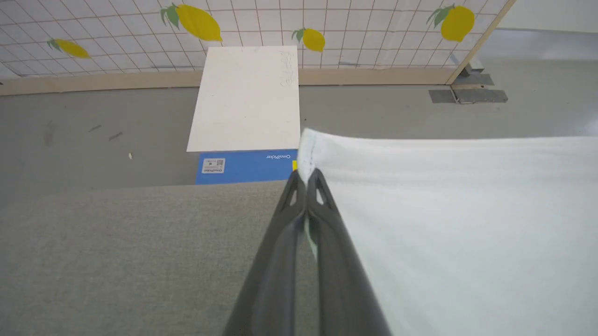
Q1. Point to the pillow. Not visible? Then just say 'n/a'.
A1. n/a

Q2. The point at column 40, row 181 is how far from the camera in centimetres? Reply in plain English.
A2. It's roughly 60 cm from the lens.

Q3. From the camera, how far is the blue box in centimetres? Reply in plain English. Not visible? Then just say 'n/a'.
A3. It's 51 cm away.

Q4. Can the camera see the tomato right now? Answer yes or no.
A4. no

